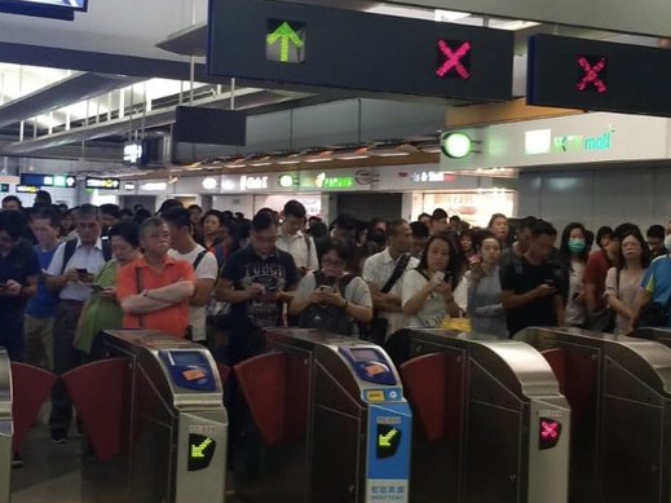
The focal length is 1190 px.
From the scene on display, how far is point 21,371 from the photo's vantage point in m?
5.24

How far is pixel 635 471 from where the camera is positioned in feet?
19.7

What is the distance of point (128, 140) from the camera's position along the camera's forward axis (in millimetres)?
25681

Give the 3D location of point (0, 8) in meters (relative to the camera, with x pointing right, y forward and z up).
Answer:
(-1.40, 5.09, 1.03)

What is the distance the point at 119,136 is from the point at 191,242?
19.4m

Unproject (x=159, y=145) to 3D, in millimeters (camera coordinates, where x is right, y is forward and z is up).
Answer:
(-3717, 25535, 2264)

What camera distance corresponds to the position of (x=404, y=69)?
5775 mm

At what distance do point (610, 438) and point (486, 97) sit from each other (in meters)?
1.91

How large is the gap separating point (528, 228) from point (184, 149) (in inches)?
659

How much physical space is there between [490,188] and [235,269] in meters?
8.17

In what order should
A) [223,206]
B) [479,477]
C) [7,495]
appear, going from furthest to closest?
[223,206], [479,477], [7,495]

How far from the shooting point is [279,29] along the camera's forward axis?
5.44 metres

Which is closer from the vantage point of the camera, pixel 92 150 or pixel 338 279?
pixel 338 279

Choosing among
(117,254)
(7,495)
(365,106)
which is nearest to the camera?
(7,495)

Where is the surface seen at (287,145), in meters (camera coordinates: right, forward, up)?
(-0.75, 18.89, 1.69)

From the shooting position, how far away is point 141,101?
17823 mm

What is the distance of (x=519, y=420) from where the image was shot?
18.0 feet

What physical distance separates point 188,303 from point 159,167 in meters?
18.8

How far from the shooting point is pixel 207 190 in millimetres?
24602

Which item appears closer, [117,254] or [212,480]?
[212,480]

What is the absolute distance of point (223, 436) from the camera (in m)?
4.77

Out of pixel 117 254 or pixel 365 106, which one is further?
pixel 365 106

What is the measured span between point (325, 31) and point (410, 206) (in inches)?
455
